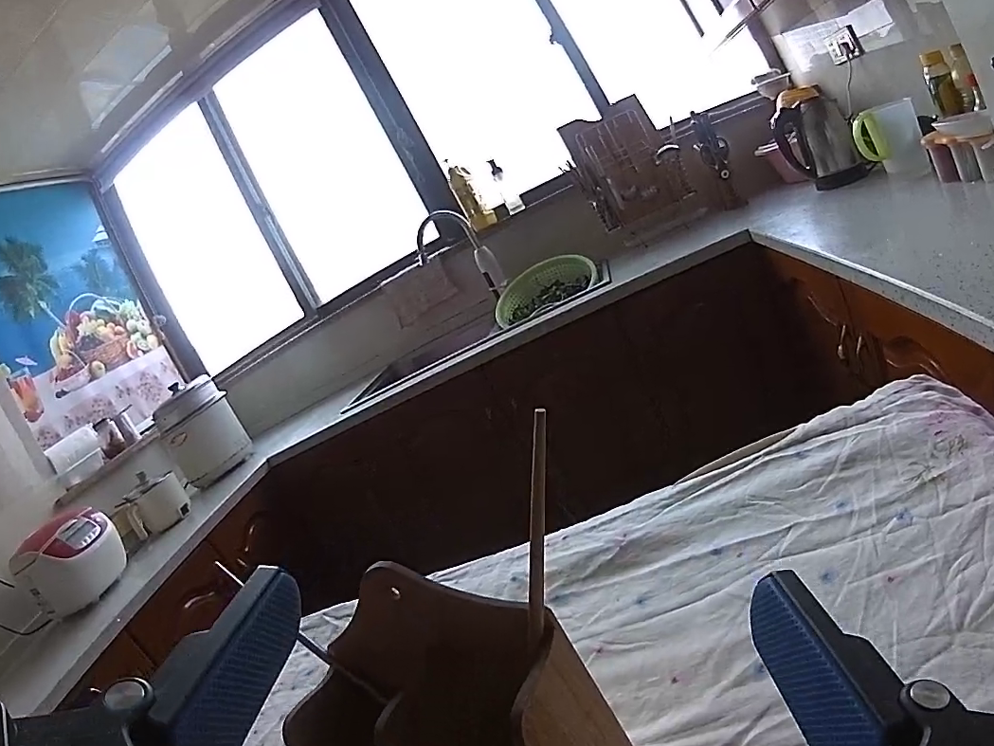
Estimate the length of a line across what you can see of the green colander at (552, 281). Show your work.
True size ≈ 30.3 cm
Opposite edges: (496, 310), (591, 261)
Apparent size = √((591 − 496)² + (310 − 261)²) = 107 px
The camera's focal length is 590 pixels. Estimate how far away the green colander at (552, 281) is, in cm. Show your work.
Depth = focal length × true size / apparent size = 590 × 30.3 / 107 = 167.1 cm
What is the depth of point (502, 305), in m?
1.646
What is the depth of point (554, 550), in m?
0.540
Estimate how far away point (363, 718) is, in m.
0.280
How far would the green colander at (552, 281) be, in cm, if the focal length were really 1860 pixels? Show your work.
Depth = focal length × true size / apparent size = 1860 × 30.3 / 107 = 526.7 cm
